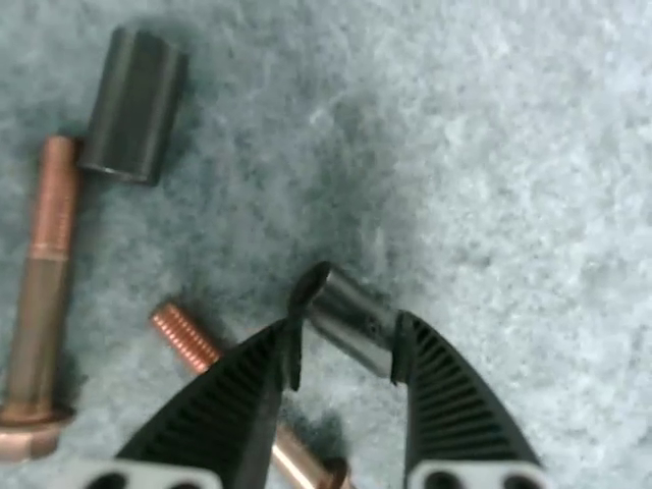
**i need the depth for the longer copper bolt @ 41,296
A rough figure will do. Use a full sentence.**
In camera coordinates, the longer copper bolt @ 41,296 has a depth of 10 centimetres.

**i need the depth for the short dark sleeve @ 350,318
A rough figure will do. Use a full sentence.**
In camera coordinates, the short dark sleeve @ 350,318 has a depth of 12 centimetres.

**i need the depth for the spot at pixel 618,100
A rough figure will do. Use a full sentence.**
In camera coordinates, the spot at pixel 618,100 has a depth of 15 centimetres.

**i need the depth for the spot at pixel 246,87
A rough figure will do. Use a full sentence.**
In camera coordinates, the spot at pixel 246,87 has a depth of 12 centimetres.

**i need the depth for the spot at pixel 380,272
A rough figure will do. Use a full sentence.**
In camera coordinates, the spot at pixel 380,272 has a depth of 13 centimetres.

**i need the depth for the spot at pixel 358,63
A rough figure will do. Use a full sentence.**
In camera coordinates, the spot at pixel 358,63 has a depth of 13 centimetres.

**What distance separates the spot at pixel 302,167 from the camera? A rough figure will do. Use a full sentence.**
The spot at pixel 302,167 appears at a camera distance of 13 centimetres.

